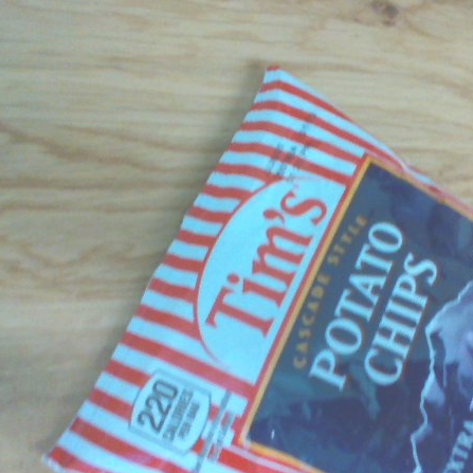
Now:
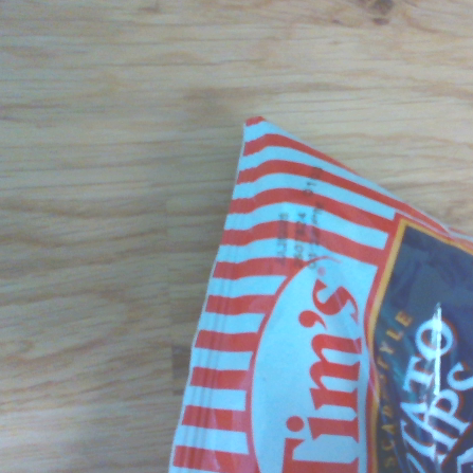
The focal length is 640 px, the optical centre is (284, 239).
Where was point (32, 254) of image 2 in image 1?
[134, 174]
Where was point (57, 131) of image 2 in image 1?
[153, 82]
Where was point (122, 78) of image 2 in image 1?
[201, 46]
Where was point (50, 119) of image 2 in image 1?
[148, 71]
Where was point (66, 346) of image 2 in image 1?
[158, 247]
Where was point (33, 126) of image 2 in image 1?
[135, 76]
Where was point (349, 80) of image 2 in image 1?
[367, 65]
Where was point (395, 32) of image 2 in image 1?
[400, 33]
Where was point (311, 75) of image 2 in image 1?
[340, 59]
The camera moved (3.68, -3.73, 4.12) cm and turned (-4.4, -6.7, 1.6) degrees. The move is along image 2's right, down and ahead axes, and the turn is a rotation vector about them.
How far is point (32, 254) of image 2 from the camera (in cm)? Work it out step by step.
Match in image 1: (134, 174)
Lens distortion: small
Without the rotation = (134, 174) rotated by (4.4, 6.7, -1.6) degrees = (208, 129)
Disparity in x = 208 - 32 = 176 px
Pixels from centre = 208 - 284 = -76 px
Depth = (focal length * move right - pixels from centre * move ahead) / disparity = (640 * 3.68 - (-76) * 4.12) / 176 = (2355.2 - (-313.12)) / 176 = 2668.32 / 176 = 15.2 cm
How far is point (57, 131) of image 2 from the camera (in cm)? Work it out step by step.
Match in image 1: (153, 82)
Lens distortion: small
Without the rotation = (153, 82) rotated by (4.4, 6.7, -1.6) degrees = (223, 35)
Disparity in x = 223 - 57 = 166 px
Pixels from centre = 223 - 284 = -61 px
Depth = (focal length * move right - pixels from centre * move ahead) / disparity = (640 * 3.68 - (-61) * 4.12) / 166 = (2355.2 - (-251.32)) / 166 = 2606.52 / 166 = 15.7 cm
